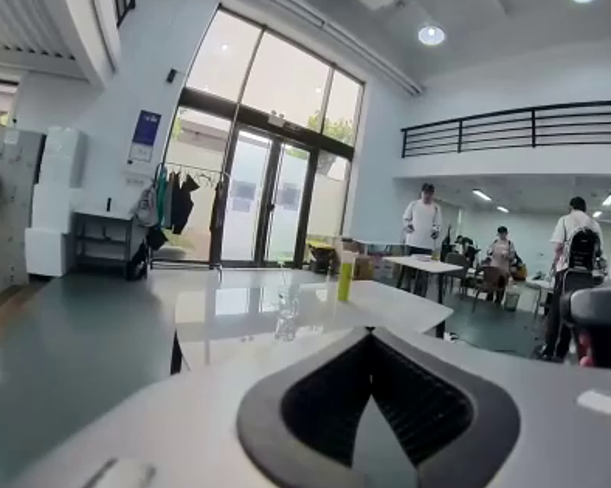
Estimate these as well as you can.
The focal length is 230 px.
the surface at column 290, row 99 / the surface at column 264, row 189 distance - 5.8 ft.
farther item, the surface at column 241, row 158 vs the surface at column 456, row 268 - The surface at column 241, row 158.
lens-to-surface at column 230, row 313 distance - 2.8 ft.
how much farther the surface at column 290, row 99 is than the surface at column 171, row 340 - 7.0 ft.
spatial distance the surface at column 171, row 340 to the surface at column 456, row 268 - 9.0 ft.
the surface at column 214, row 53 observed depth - 10.3 ft.
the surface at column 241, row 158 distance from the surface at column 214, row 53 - 6.0 ft.
